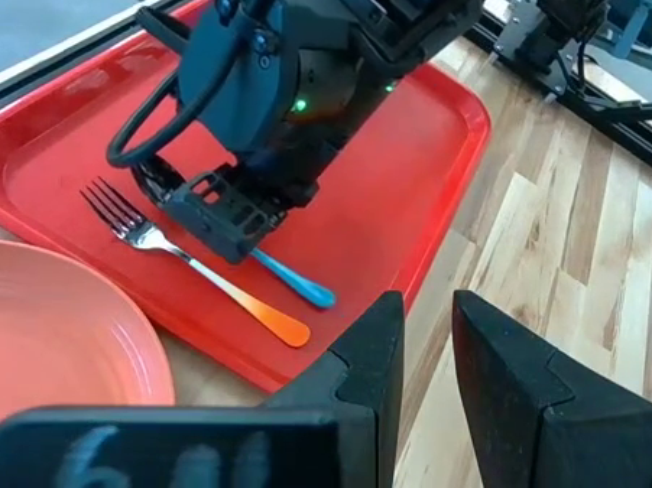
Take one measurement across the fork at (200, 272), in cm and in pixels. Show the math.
Actual size ≈ 21.2 cm
Edge pixels: (85, 190), (301, 345)
Size in the image = √((301 - 85)² + (345 - 190)²) = 266 px
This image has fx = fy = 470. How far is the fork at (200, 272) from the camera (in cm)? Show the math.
Depth = focal length · actual size / size in the image = 470 · 21.2 / 266 = 37.5 cm
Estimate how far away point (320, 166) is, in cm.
31.6
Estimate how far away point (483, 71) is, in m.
0.693
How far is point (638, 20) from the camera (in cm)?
178.4
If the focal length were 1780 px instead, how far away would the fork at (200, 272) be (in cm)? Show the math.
Depth = focal length · actual size / size in the image = 1780 · 21.2 / 266 = 141.9 cm
